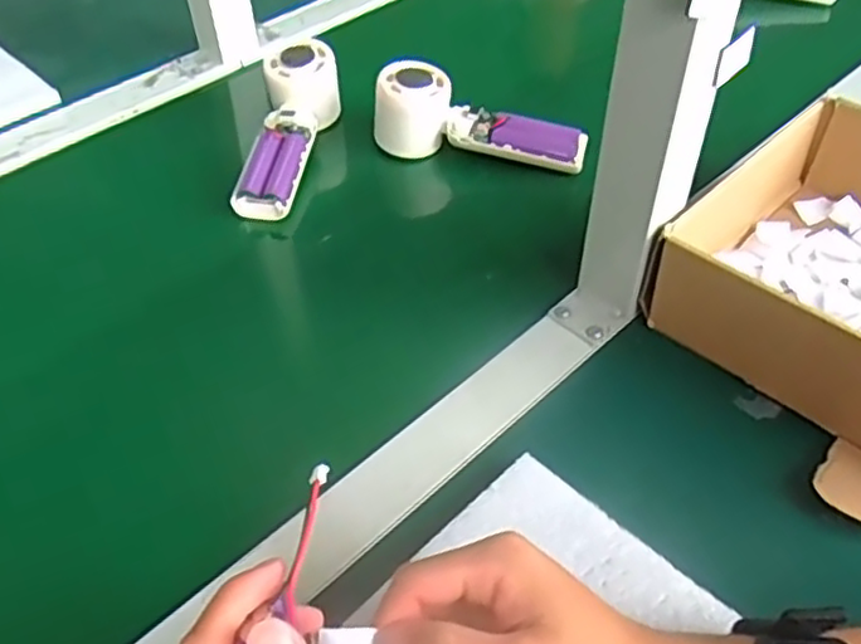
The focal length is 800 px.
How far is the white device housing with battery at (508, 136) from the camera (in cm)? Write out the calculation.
Opposite edges: (374, 117), (588, 136)
Real size ≈ 16.4 cm
Size in the image = √((588 − 374)² + (136 − 117)²) = 215 px
Distance from the camera = focal length × real size ÷ size in the image = 800 × 16.4 ÷ 215 = 61.0 cm
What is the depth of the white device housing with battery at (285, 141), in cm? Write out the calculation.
Opposite edges: (313, 38), (269, 221)
Real size ≈ 14.6 cm
Size in the image = √((313 − 269)² + (221 − 38)²) = 188 px
Distance from the camera = focal length × real size ÷ size in the image = 800 × 14.6 ÷ 188 = 62.1 cm
